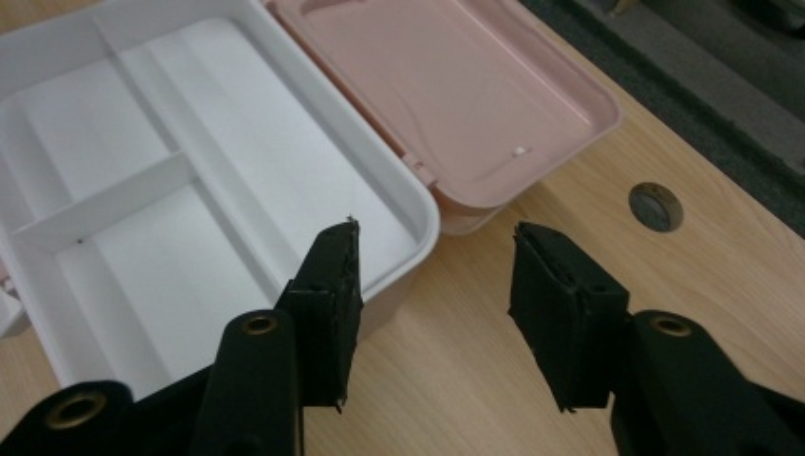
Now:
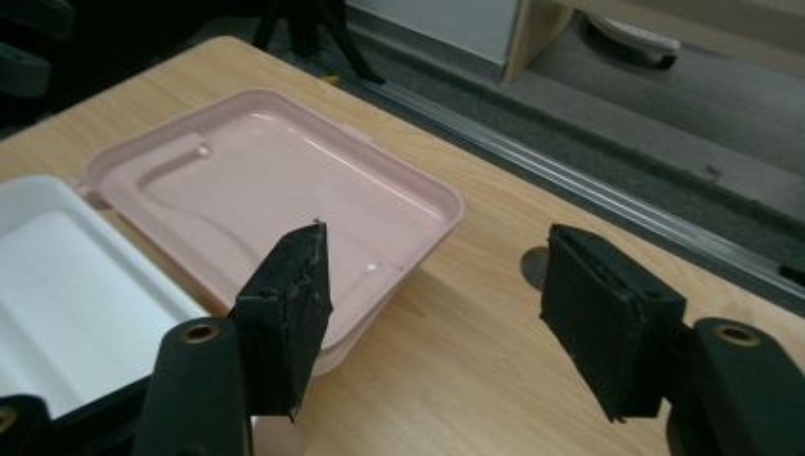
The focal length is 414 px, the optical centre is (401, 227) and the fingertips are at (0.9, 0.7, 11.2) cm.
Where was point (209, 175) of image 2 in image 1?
[366, 21]
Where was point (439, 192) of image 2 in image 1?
[595, 96]
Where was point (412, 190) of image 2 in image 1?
[567, 89]
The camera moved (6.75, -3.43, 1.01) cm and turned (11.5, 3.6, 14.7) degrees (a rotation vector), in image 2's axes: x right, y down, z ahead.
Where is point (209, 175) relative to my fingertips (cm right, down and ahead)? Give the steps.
Same point in image 1: (366, 21)
Lens distortion: small
Without the rotation = (366, 21) rotated by (-11.5, -3.6, -14.7) degrees = (305, 131)
Disparity in x = 305 − 209 = 96 px
Pixels from centre = 305 − 401 = -96 px
Depth = (focal length × move right − pixels from centre × move ahead) ÷ disparity = (414 × 6.75 − (-96) × 1.01) ÷ 96 = (2794.5 − (-96.96)) ÷ 96 = 2891.46 ÷ 96 = 30.1 cm
Right of the camera = (x − centre x) × depth ÷ focal length = (209 − 401) × 30.1 ÷ 414 = -14.0 cm
Down from the camera = (y − centre y) × depth ÷ focal length = (175 − 227) × 30.1 ÷ 414 = -3.8 cm
From the fingertips = (right, down, depth) − fingertips = (-14.0, -3.8, 30.1) − (0.9, 0.7, 11.2) = (-14.9, -4.5, 18.9) cm
Is that point where the fingertips would close? no
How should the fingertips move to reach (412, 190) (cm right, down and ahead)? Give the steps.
Same point in image 1: (567, 89)
Lens distortion: small
Without the rotation = (567, 89) rotated by (-11.5, -3.6, -14.7) degrees = (503, 146)
Disparity in x = 503 − 412 = 91 px
Pixels from centre = 503 − 401 = 102 px
Depth = (focal length × move right − pixels from centre × move ahead) ÷ disparity = (414 × 6.75 − 102 × 1.01) ÷ 91 = (2794.5 − 103.02) ÷ 91 = 2691.48 ÷ 91 = 29.6 cm
Right of the camera = (x − centre x) × depth ÷ focal length = (412 − 401) × 29.6 ÷ 414 = 0.8 cm
Down from the camera = (y − centre y) × depth ÷ focal length = (190 − 227) × 29.6 ÷ 414 = -2.6 cm
From the fingertips = (right, down, depth) − fingertips = (0.8, -2.6, 29.6) − (0.9, 0.7, 11.2) = (-0.1, -3.3, 18.4) cm
Is that point where the fingertips would close? no
